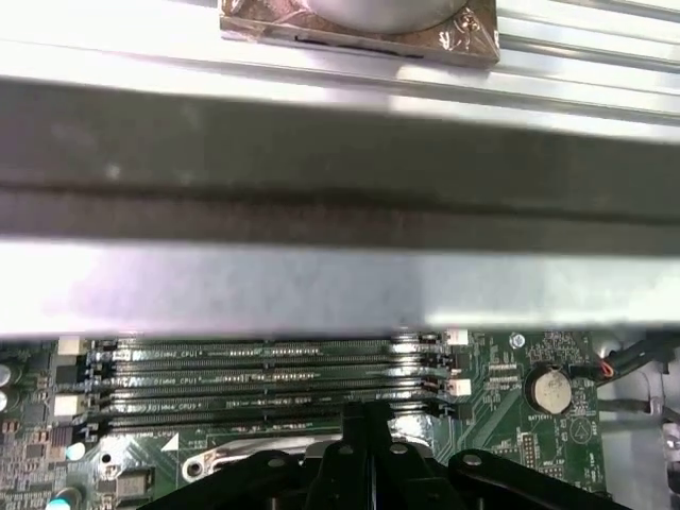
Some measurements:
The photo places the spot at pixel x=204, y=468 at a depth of 0.16 meters.
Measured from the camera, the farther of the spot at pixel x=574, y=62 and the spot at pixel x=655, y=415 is the spot at pixel x=574, y=62.
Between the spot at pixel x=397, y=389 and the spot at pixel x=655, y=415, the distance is 0.16 meters.
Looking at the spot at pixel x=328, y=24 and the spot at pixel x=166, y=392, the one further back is the spot at pixel x=328, y=24.
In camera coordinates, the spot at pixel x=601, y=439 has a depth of 0.20 meters.
